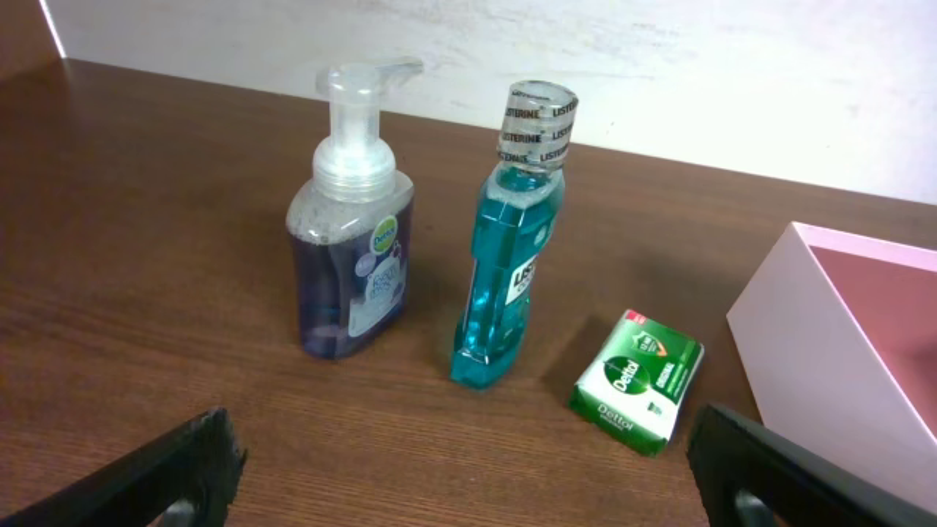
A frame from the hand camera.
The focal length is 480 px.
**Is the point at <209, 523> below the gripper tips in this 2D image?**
Yes.

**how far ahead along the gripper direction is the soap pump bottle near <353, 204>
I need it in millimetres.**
154 millimetres.

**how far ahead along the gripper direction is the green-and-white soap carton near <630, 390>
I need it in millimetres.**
143 millimetres.

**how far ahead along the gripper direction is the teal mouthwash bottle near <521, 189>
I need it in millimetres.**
136 millimetres.

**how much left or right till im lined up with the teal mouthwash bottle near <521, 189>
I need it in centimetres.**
Right: 2.3 centimetres.

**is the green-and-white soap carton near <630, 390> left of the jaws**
No.

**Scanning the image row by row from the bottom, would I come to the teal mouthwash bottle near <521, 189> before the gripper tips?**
No.

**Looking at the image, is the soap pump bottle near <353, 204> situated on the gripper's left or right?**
Left.

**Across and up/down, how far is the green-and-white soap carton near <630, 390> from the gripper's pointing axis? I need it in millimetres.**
Right: 92 millimetres / down: 113 millimetres.

